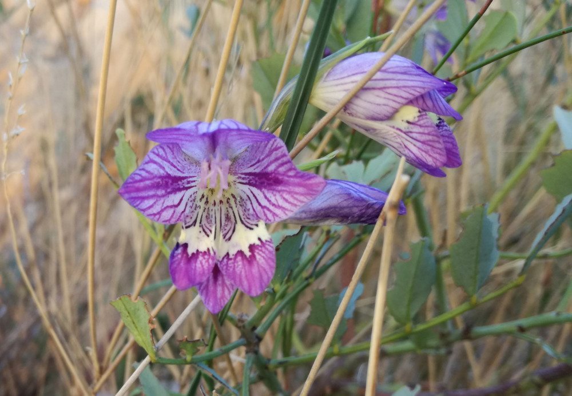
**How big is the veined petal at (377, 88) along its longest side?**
Looks like 0.025 metres.

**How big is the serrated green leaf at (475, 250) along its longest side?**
Looks like 0.019 metres.

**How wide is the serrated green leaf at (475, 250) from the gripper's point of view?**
Something like 0.010 metres.

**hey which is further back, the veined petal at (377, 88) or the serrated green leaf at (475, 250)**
The serrated green leaf is more distant.

